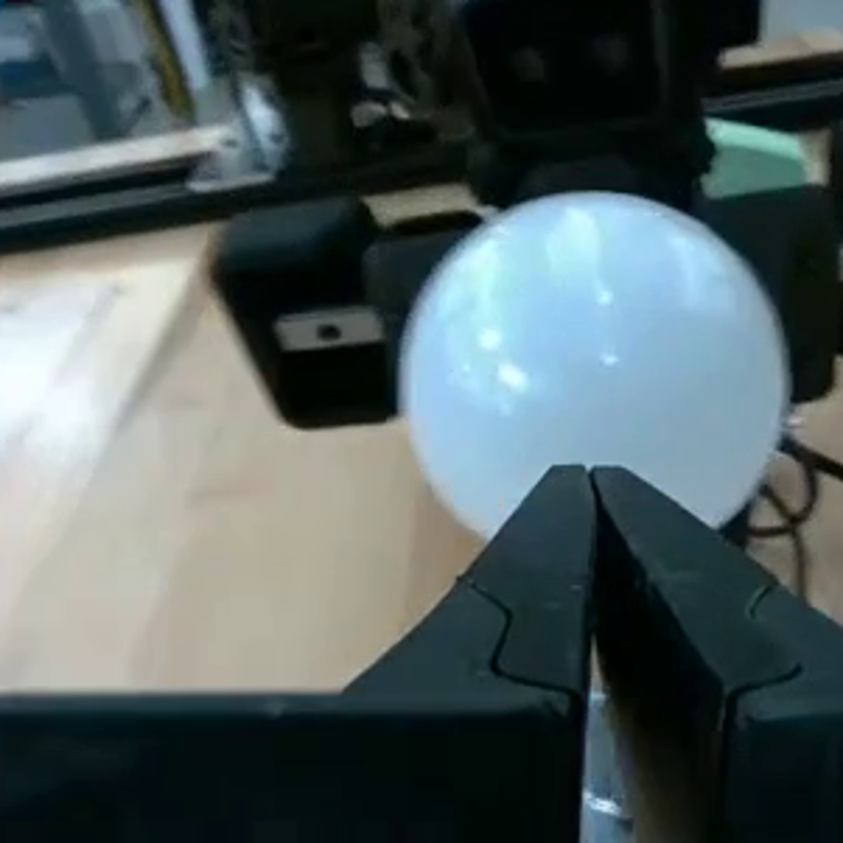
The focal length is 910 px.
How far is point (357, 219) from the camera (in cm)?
21.9
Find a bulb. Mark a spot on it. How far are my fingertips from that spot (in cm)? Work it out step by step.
Where the fingertips would meet: at (591, 505), depth: about 11.0 cm
Bulb: at (595, 340), depth: about 12.3 cm
Ahead = object depth - fingertip depth = 12.3 - 11.0 = 1.3 cm
Right of the fingertips: about 0.2 cm
Down from the fingertips: about -2.0 cm
Total distance = sqrt(ahead^2 + right^2 + down^2) = sqrt(1.3^2 + 0.2^2 + (-2.0)^2) = 2.4 cm
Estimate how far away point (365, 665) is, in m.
0.262
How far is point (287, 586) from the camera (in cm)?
29.2
